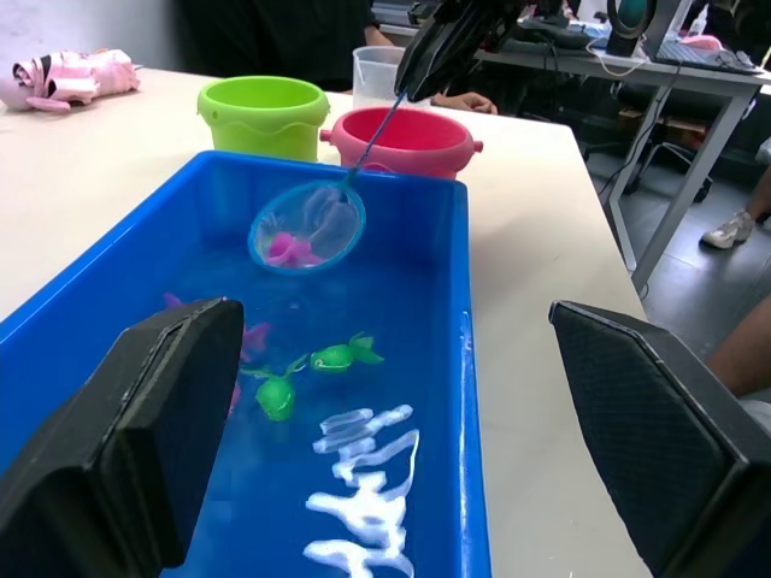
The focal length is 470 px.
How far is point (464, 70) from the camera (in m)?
0.314
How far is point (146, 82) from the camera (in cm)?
72.2
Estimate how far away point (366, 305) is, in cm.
28.9
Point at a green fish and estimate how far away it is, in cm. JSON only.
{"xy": [333, 360], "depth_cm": 24.2}
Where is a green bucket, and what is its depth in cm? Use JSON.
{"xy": [255, 114], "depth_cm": 36.4}
